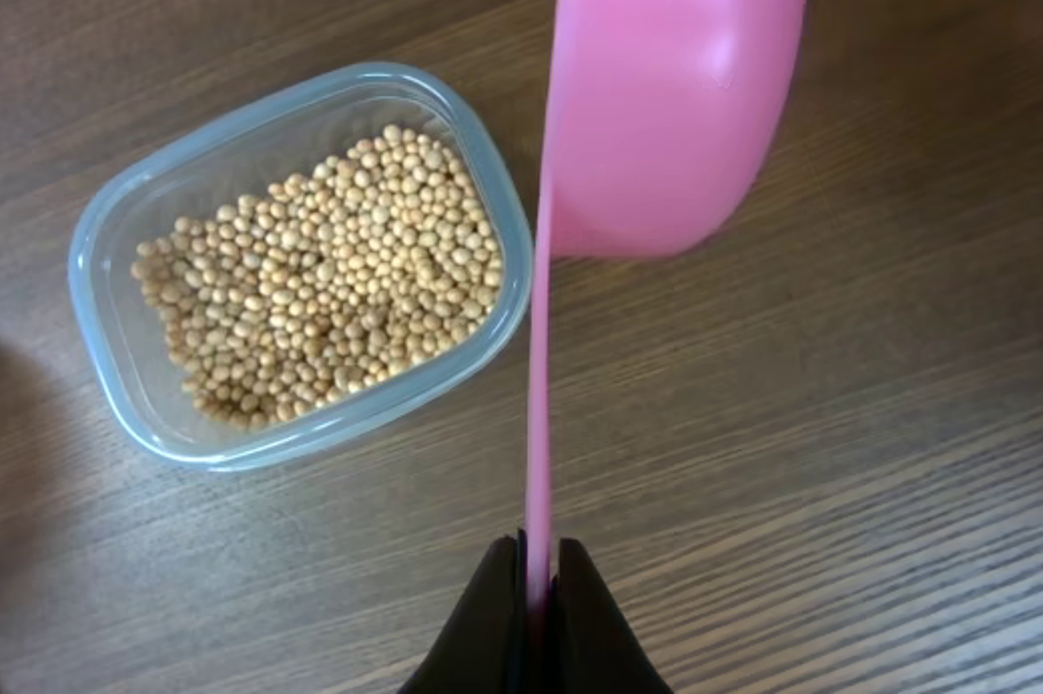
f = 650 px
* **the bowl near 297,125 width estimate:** 16 cm
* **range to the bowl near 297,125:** 23 cm
